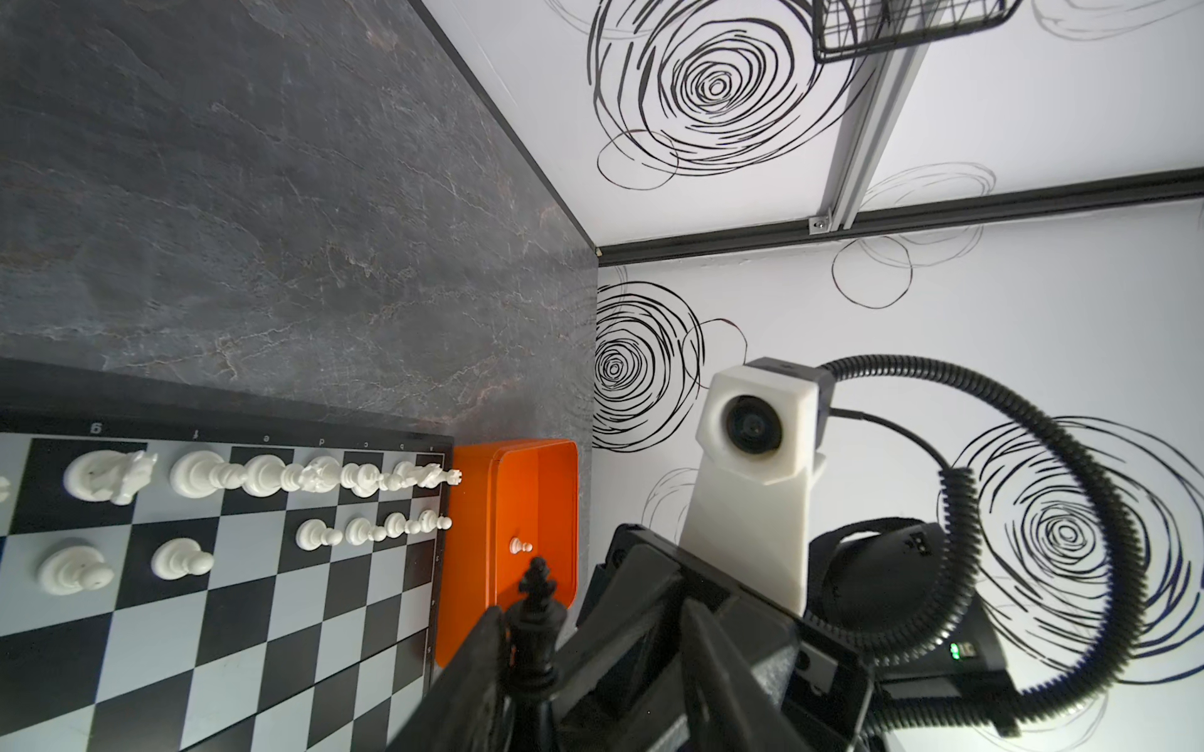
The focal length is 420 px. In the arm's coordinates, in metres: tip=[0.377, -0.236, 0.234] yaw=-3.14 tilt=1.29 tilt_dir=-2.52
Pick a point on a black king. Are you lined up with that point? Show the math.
Black king: pixel (536, 618)
Spot straight below the gripper: (116, 557)
Gap right in the picture ~ -0.015 m (measured in the arm's xy plane; from this camera angle, the point appears right of the landing spot)
Gap up in the picture ~ 0.006 m (measured in the arm's xy plane; from this camera angle, the point appears below the landing spot)
Picture right, in the arm's axes = (cos(yaw), sin(yaw)) = (cos(-3.14), sin(-3.14)) = (-1.000, -0.002)
Picture up, in the arm's axes = (-sin(yaw), cos(yaw)) = (0.002, -1.000)
Move = gap right * picture right + gap up * picture up = -0.015 * (-1.000, -0.002) + 0.006 * (0.002, -1.000) = (0.015, -0.006) m
Goal = tip + move = (0.377, -0.236) + (0.015, -0.006) = (0.392, -0.242) m
Distance to move = sqrt(0.015**2 + (-0.006)**2) = 0.016 m
Lined up (within 0.02 m)? 0.016 < 0.02, so yes
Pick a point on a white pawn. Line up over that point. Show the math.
White pawn: pixel (520, 545)
Spot straight below the gripper: (116, 557)
Gap right in the picture ~ 0.353 m
Gap up in the picture ~ -0.073 m (measured in the arm's xy plane; from this camera angle, the point appears above the landing spot)
Picture right, in the arm's axes = (cos(yaw), sin(yaw)) = (cos(-3.14), sin(-3.14)) = (-1.000, -0.002)
Picture up, in the arm's axes = (-sin(yaw), cos(yaw)) = (0.002, -1.000)
Move = gap right * picture right + gap up * picture up = 0.353 * (-1.000, -0.002) + (-0.073) * (0.002, -1.000) = (-0.353, 0.072) m
Goal = tip + move = (0.377, -0.236) + (-0.353, 0.072) = (0.024, -0.164) m
Distance to move = sqrt((-0.353)**2 + 0.072**2) = 0.360 m
Lined up already (within 0.02 m)? 0.360 >= 0.02, so no
